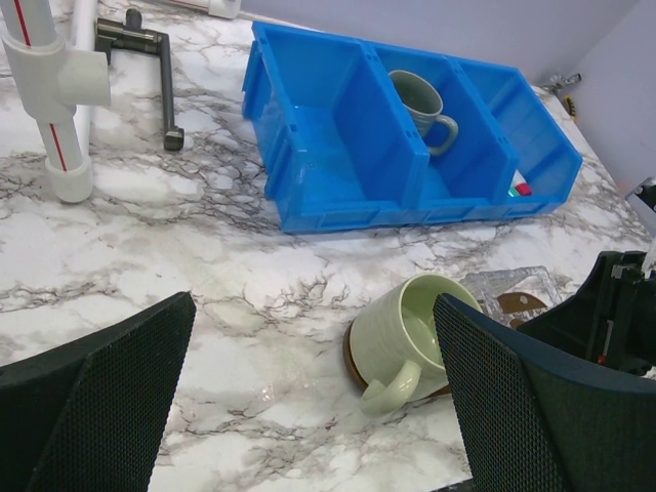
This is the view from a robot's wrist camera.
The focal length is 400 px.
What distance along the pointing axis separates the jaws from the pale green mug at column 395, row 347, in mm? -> Around 69 mm to go.
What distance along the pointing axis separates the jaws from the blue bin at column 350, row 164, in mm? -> Around 372 mm to go.
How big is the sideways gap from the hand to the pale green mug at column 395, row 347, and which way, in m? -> Maybe 0.059 m to the right.
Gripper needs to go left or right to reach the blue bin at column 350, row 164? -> Right, judging by the image.
